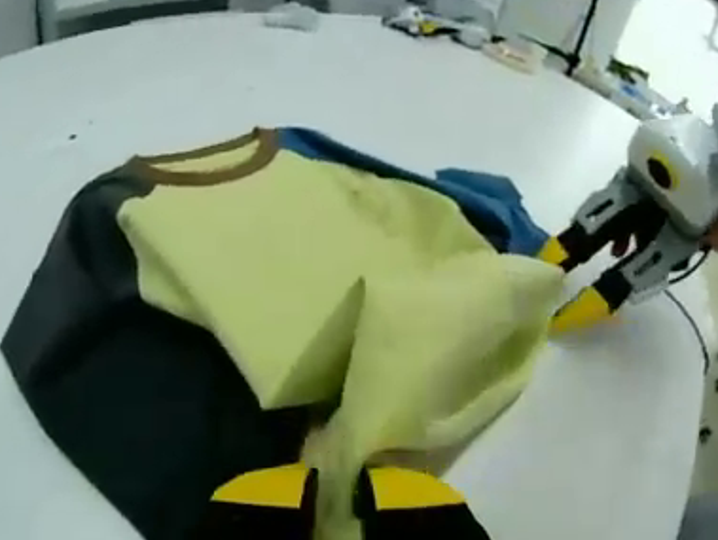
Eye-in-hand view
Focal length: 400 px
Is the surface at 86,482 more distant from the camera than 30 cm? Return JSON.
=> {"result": false}
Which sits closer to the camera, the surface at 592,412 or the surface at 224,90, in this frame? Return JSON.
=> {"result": "surface at 592,412"}
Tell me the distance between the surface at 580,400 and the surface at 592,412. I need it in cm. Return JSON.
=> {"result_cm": 1.2}
